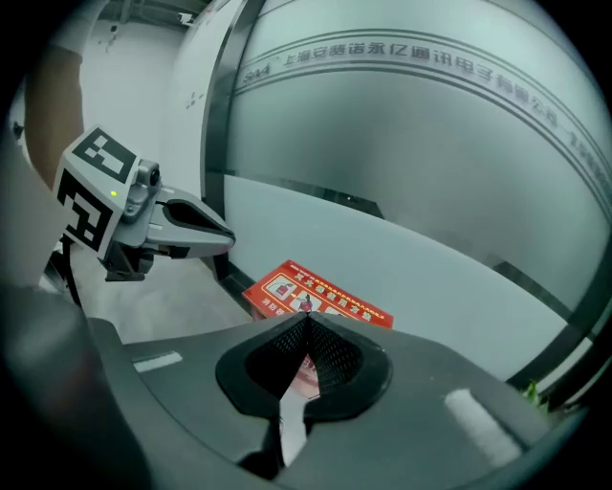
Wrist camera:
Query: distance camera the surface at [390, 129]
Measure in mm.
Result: 296 mm.
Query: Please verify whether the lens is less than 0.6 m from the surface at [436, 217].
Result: Yep.
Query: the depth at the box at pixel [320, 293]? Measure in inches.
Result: 14.8 in.
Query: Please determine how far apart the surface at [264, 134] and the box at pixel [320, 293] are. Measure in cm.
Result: 62.7 cm.
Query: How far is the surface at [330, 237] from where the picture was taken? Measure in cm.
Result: 49.4 cm.
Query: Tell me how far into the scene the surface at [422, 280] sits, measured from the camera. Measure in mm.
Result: 368 mm.
